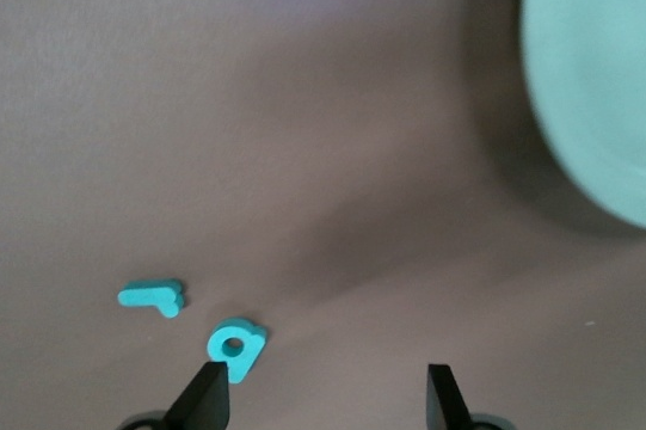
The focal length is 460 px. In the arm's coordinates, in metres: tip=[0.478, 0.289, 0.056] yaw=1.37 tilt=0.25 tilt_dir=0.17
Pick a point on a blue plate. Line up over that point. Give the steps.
Blue plate: pixel (629, 23)
Going straight down, the gripper lands at: (325, 293)
Error right in the image ≈ 0.127 m
Error up in the image ≈ 0.121 m
Image right, in the arm's axes = (cos(yaw), sin(yaw)) = (cos(1.37), sin(1.37)) = (0.199, 0.980)
Image up, in the arm's axes = (-sin(yaw), cos(yaw)) = (-0.980, 0.199)
Move = error right · image right + error up · image up = 0.127 · (0.199, 0.980) + 0.121 · (-0.980, 0.199) = (-0.093, 0.149) m
Goal = tip + move = (0.478, 0.289) + (-0.093, 0.149) = (0.385, 0.438) m
Distance to move = √((-0.093)² + 0.149²) = 0.176 m
Lined up already (within 0.02 m)? 0.176 ≥ 0.02, so no
